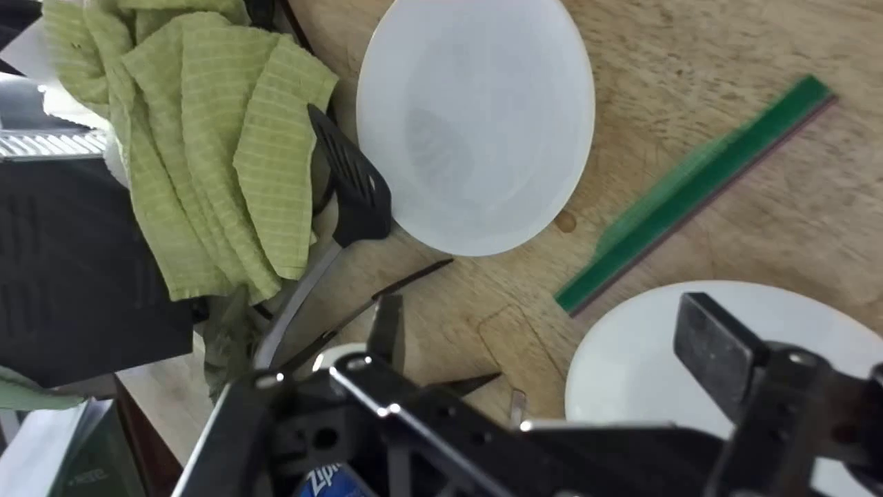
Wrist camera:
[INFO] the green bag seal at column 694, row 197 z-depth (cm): 25.3
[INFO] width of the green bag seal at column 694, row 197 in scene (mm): 24
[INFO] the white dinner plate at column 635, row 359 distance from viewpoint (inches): 10.9
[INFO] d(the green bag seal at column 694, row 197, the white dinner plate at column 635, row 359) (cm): 9.2
